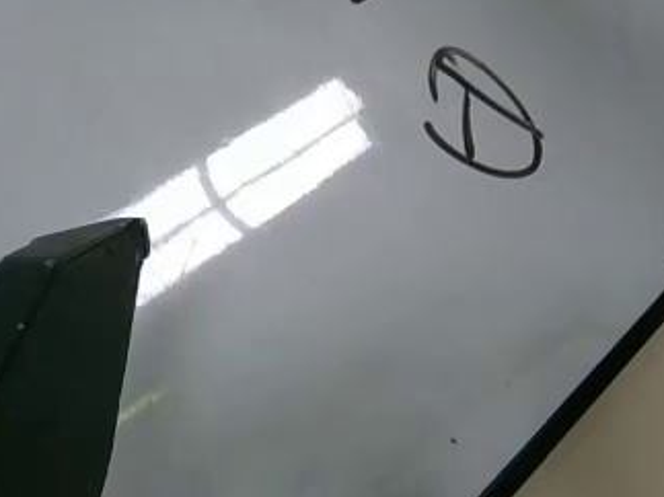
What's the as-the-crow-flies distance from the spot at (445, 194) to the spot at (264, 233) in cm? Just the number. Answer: 4.3
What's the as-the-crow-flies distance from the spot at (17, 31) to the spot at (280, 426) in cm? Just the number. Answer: 8.9
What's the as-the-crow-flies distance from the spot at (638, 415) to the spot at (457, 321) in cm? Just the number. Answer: 4.6
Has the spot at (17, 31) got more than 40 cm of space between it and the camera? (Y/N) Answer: N.
